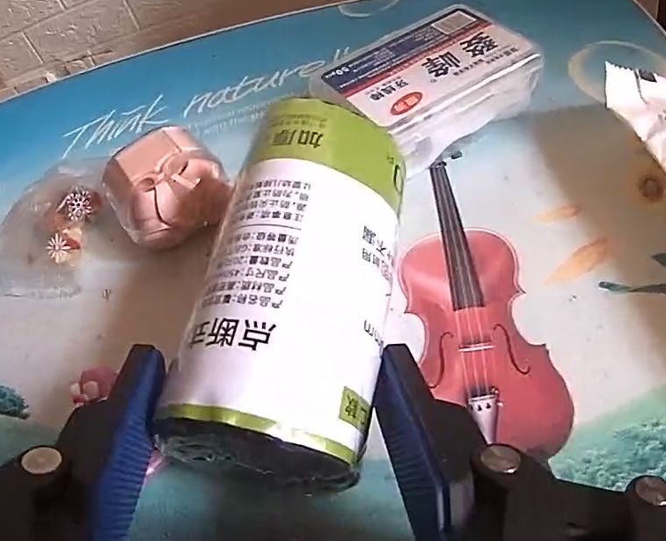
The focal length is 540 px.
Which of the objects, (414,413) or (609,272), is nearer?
(414,413)

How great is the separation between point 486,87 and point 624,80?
1.98 inches

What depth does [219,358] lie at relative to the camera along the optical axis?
0.099 meters

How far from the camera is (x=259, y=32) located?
0.899ft

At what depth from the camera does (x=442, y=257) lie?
0.161 m

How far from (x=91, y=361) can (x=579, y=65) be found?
221mm

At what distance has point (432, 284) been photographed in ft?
0.511

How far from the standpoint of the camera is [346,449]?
98mm

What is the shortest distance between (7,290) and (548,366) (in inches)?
7.92

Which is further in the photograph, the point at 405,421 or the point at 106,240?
the point at 106,240

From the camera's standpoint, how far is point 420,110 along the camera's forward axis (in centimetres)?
16.6

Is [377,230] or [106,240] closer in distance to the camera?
[377,230]

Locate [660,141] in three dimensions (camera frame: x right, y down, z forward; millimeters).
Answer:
(101, -36, 139)

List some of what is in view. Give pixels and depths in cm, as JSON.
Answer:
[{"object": "green-and-white roll", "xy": [294, 298], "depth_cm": 10.4}]

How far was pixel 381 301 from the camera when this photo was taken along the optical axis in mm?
116

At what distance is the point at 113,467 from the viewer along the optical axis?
7.8 cm

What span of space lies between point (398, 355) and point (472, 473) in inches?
1.42

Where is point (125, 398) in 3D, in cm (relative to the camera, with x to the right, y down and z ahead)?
(-3.8, 2.4, 9.3)
